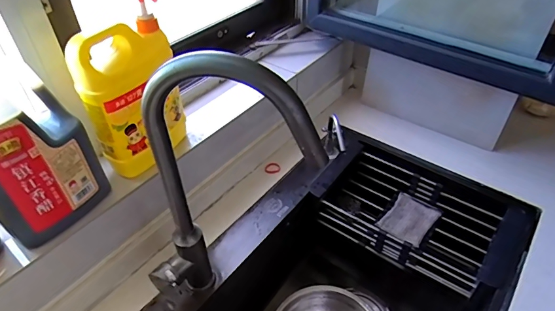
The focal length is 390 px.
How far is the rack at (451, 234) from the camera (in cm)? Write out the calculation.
Edges: (327, 187), (511, 269)
Actual span ≈ 40.5 cm
Span in pixels = √((511 - 327)² + (269 - 187)²) = 201 px
Distance from the camera = focal length × actual span / span in pixels = 390 × 40.5 / 201 = 78.6 cm
